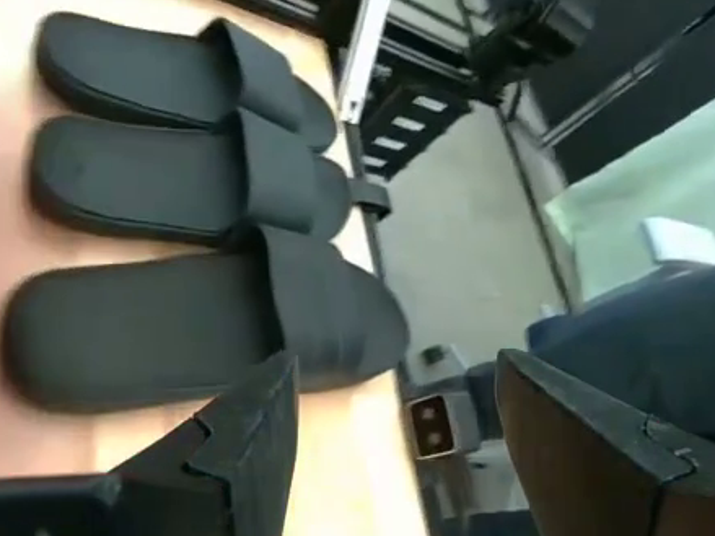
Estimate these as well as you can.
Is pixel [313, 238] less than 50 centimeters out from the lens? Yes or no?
Yes.

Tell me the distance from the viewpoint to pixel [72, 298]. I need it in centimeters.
Close to 28.0 centimeters.

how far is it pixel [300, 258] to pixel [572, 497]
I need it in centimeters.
I get 28.8 centimeters.

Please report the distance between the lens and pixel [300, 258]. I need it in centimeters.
Maybe 35.3 centimeters.

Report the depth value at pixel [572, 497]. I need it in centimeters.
Depth: 7.7 centimeters.

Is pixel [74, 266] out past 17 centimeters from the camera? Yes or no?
Yes.

